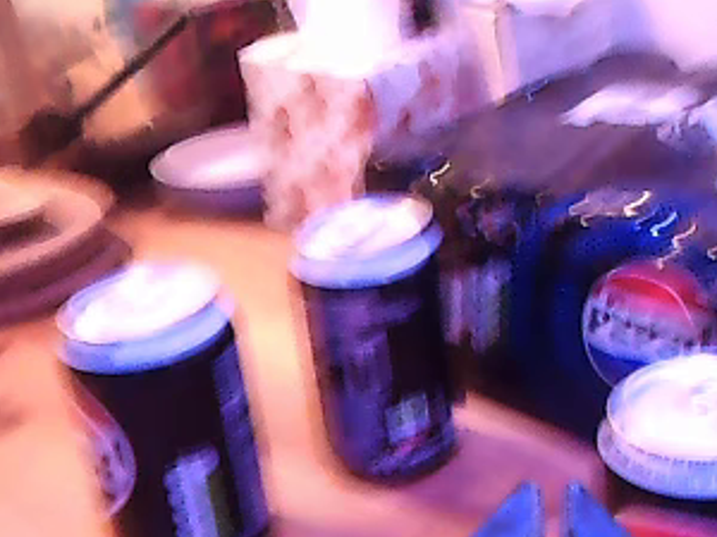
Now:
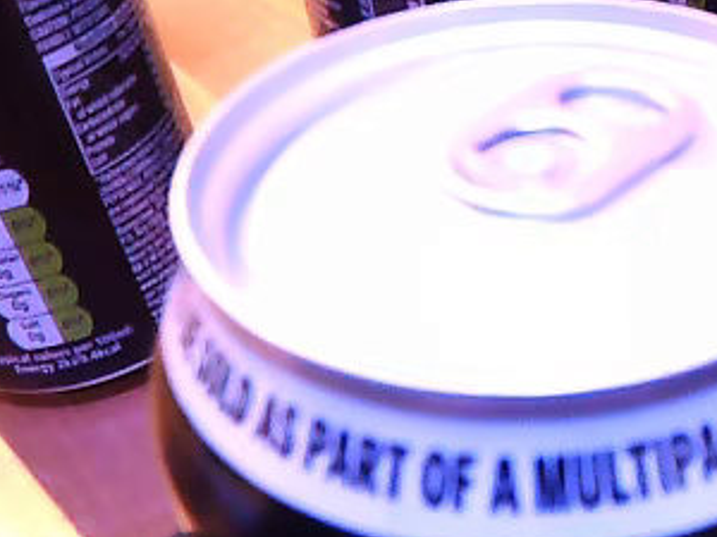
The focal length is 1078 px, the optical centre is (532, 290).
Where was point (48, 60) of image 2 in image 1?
[223, 407]
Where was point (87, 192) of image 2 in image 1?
[228, 469]
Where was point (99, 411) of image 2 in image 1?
out of view
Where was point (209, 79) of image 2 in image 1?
hidden
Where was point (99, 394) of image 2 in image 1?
out of view
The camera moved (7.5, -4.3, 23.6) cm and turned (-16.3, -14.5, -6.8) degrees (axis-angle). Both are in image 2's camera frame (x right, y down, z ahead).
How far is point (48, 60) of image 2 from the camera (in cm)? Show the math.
Same point in image 1: (223, 407)
Lens distortion: small
Corrected for the turn = (223, 407) rotated by (16.3, 14.5, 6.8) degrees = (510, 78)
Shift in x = 510 - 48 = 462 px
Pixels from centre = 510 - 532 = -22 px
Depth = (focal length × move right - pixels from centre × move ahead) / shift = (1078 × 7.5 - (-22) × 23.6) / 462 = (8085 - (-519.2)) / 462 = 8604.2 / 462 = 18.6 cm
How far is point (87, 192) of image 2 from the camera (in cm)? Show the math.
Same point in image 1: (228, 469)
Lens distortion: small
Corrected for the turn = (228, 469) rotated by (16.3, 14.5, 6.8) degrees = (510, 138)
Shift in x = 510 - 87 = 423 px
Pixels from centre = 510 - 532 = -22 px
Depth = (focal length × move right - pixels from centre × move ahead) / shift = (1078 × 7.5 - (-22) × 23.6) / 423 = (8085 - (-519.2)) / 423 = 8604.2 / 423 = 20.3 cm
